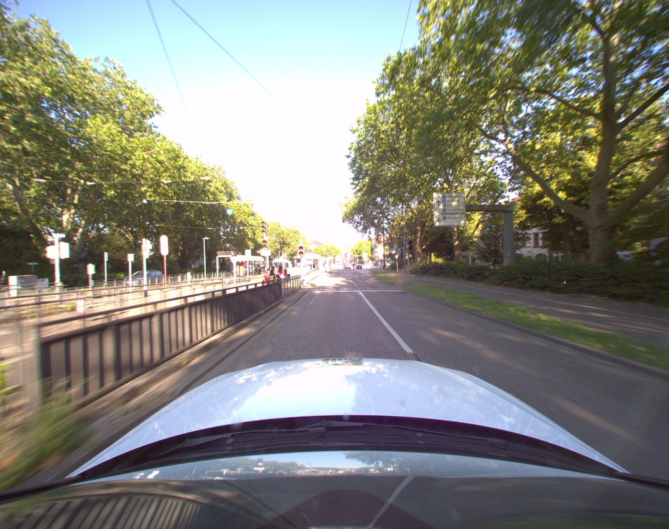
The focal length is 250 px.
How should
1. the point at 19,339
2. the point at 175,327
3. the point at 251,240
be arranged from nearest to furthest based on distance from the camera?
the point at 19,339 < the point at 175,327 < the point at 251,240

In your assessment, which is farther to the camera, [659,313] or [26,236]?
[26,236]

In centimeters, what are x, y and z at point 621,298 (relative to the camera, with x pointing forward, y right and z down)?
(828, 935, 117)

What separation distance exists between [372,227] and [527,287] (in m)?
36.6

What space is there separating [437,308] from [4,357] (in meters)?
9.44

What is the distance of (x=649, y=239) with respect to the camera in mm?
7125

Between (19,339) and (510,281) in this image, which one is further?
(510,281)

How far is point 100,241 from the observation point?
32.2m

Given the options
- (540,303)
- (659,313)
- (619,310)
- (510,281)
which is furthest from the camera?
(510,281)

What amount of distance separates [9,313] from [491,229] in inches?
1641

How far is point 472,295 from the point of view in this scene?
33.9 ft

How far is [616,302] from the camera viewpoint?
8.02 m

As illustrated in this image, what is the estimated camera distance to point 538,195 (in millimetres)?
23940

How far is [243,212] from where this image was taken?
48.7 metres

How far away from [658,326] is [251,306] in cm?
955

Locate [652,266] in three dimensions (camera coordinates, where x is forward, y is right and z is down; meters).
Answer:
(8.69, 10.89, 0.10)

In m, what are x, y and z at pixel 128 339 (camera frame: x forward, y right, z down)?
(3.07, -2.58, 0.92)

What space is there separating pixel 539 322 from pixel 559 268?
21.7 ft

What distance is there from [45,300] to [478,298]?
11.7m

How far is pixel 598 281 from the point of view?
8926 millimetres

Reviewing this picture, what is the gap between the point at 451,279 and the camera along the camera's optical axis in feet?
66.6

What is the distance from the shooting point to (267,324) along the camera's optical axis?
677 cm

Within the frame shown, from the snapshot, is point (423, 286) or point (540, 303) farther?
point (423, 286)
